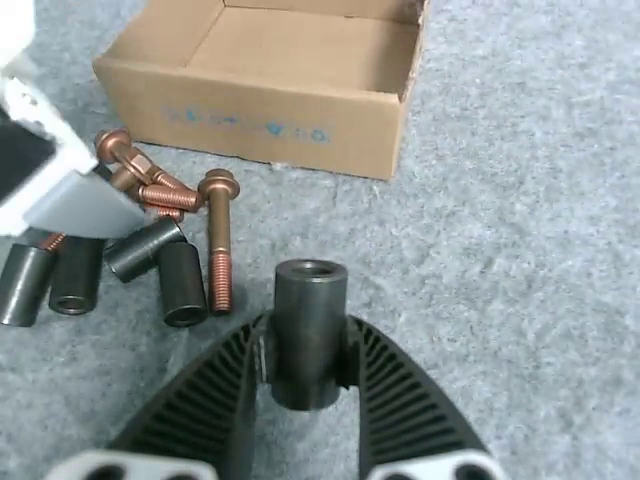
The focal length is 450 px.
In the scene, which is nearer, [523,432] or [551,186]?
[523,432]

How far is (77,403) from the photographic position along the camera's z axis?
0.178 metres

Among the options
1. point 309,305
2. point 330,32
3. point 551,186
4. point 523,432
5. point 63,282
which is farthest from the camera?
point 330,32

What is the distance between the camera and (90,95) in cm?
28.6

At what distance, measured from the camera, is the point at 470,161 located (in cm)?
24.1

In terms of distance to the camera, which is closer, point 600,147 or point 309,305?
point 309,305

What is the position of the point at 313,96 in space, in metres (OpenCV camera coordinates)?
(-0.008, -0.064, 0.199)

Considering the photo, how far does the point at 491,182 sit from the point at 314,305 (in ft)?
0.502

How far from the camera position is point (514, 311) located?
0.629 feet

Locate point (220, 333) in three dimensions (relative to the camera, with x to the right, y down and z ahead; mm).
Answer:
(-47, 39, 192)

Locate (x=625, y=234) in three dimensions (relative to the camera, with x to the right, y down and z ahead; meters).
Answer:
(0.137, -0.003, 0.211)

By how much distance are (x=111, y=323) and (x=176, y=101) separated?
0.360 feet

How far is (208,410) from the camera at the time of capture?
3.47 inches

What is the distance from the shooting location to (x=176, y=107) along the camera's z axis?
0.227 m

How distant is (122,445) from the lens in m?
0.075

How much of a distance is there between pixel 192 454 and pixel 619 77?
12.22 inches

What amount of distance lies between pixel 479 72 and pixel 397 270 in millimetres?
155

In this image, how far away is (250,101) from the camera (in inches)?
8.29

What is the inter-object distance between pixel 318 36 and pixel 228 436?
28.5 cm

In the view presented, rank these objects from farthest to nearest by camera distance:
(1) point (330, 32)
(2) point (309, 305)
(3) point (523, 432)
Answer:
(1) point (330, 32)
(3) point (523, 432)
(2) point (309, 305)

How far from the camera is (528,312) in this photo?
191 millimetres

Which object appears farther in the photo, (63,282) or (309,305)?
(63,282)

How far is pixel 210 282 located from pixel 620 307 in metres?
0.176
